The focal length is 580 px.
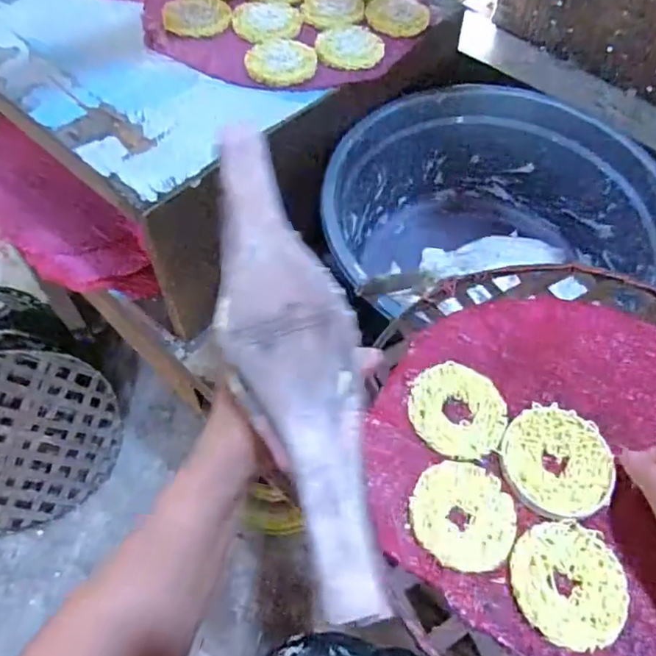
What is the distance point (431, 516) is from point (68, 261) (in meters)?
0.60

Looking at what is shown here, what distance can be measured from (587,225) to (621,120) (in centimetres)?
19.4

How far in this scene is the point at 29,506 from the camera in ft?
4.46

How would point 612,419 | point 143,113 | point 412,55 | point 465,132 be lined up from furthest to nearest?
point 465,132, point 412,55, point 143,113, point 612,419

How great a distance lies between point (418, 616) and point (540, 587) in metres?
0.09

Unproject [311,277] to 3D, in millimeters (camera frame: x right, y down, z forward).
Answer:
(-8, -26, 298)

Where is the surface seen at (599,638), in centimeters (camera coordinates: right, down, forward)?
(18.0, 20.6, 37.8)

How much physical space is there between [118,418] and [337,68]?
3.554 ft

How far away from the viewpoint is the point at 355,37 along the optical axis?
0.69 m

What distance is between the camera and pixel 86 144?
595mm

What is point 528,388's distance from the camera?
1.606 ft

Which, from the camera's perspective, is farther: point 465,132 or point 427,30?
point 465,132

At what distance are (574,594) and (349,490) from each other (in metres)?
0.23

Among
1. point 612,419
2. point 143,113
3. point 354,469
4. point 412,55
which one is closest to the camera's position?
point 354,469

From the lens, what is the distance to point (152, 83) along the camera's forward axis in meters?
0.65

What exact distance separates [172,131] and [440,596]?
502 millimetres

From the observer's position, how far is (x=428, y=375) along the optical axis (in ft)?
1.60

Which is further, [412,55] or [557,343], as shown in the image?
[412,55]

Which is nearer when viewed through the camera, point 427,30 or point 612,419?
point 612,419

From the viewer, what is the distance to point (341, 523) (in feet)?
0.85

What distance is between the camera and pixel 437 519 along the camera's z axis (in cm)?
42.1

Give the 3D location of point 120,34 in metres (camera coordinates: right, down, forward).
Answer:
(-0.246, -0.349, 0.701)

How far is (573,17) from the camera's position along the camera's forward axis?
0.89 meters
